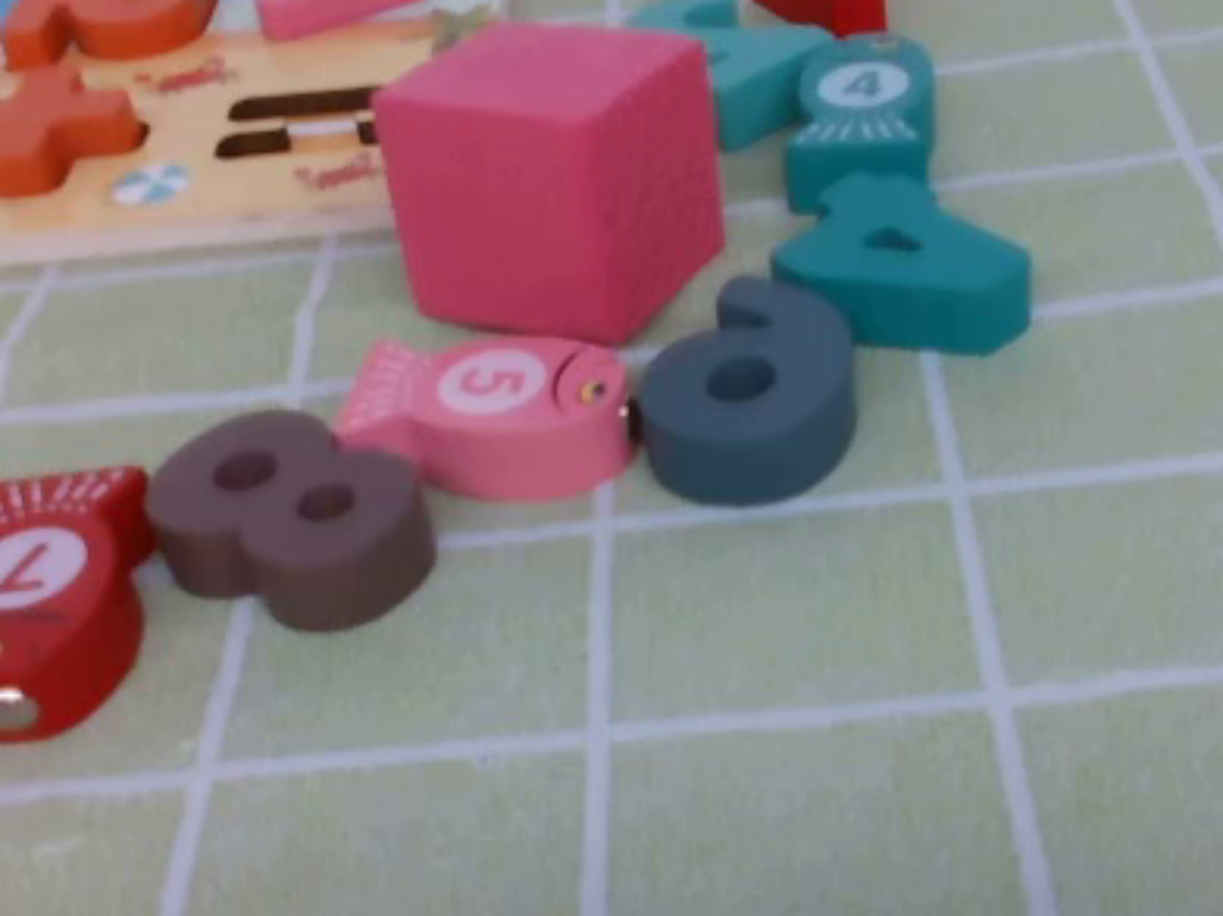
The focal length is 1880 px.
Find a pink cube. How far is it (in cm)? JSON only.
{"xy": [548, 148], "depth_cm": 27.4}
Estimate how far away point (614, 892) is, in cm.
21.9
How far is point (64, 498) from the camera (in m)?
0.264
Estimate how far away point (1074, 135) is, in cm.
33.6
